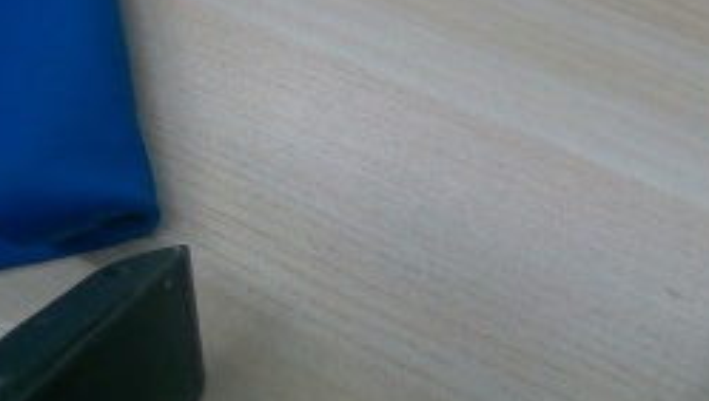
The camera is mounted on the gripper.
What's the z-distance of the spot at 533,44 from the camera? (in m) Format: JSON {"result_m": 0.13}
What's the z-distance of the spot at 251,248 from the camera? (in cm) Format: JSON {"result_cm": 11}
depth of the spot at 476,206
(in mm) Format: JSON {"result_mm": 110}
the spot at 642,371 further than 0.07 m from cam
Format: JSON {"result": true}
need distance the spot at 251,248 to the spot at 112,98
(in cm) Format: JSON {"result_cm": 5}
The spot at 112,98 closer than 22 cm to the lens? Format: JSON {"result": true}
